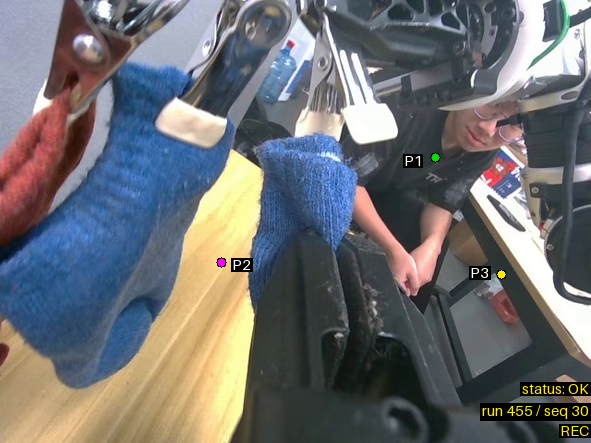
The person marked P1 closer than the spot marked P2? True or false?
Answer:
false
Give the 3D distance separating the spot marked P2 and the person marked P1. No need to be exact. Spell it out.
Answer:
sixty-seven centimetres
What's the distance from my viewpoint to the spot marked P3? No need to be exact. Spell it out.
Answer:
eighty-two centimetres
